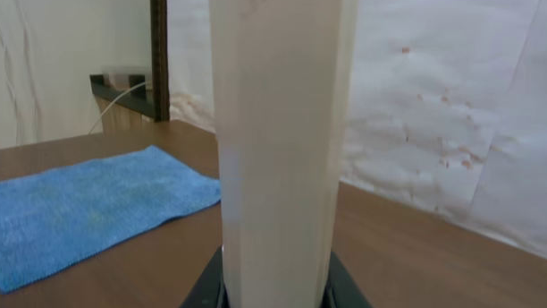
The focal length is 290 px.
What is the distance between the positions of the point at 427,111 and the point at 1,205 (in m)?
0.654

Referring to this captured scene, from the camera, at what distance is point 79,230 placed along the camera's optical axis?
0.386 m

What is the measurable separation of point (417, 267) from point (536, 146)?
216mm

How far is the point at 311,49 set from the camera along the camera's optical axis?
0.158 ft

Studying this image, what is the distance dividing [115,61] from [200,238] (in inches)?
55.68

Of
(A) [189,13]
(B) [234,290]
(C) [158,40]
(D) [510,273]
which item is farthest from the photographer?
(C) [158,40]

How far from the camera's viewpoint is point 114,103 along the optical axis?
4.459 ft

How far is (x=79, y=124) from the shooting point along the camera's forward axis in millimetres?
1395

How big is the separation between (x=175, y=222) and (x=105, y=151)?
344 mm

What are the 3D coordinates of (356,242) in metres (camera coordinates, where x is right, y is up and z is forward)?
(0.112, -0.119, 0.396)

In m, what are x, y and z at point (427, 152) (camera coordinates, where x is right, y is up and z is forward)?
(0.240, 0.002, 0.456)

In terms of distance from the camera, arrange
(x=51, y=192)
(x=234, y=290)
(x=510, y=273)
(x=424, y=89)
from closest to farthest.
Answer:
(x=234, y=290) → (x=510, y=273) → (x=424, y=89) → (x=51, y=192)

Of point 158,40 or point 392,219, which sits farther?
point 158,40

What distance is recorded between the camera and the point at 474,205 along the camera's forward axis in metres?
0.426

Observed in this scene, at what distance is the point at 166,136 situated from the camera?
0.771 meters

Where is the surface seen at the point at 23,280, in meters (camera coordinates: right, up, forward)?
(-0.263, -0.133, 0.303)

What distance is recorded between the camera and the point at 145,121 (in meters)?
1.188

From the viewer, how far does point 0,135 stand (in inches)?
45.66

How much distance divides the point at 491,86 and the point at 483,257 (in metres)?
0.225

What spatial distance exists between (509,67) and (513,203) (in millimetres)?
180

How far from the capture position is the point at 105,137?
73.9 centimetres

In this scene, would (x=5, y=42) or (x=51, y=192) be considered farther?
(x=5, y=42)

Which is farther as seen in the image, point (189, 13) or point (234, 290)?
point (189, 13)
